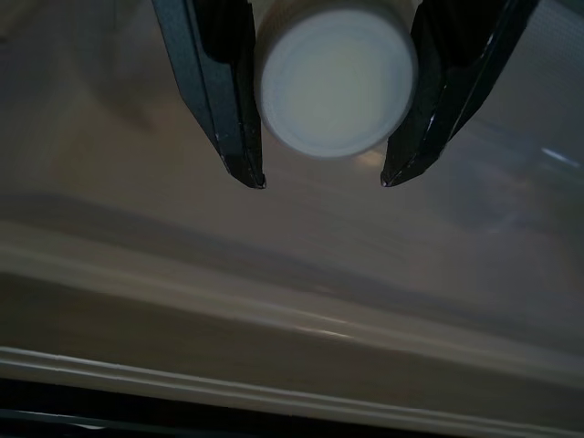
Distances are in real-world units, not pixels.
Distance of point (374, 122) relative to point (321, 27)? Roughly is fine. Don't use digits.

Two centimetres.

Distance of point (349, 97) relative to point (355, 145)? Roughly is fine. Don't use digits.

One centimetre.

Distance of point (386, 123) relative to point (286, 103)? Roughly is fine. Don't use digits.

Two centimetres.

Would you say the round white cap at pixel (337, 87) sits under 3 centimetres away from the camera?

Nope.

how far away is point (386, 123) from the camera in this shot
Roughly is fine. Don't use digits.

Eight centimetres.

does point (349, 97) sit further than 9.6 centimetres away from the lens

Nope.

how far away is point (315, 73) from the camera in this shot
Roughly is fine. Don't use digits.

Seven centimetres.

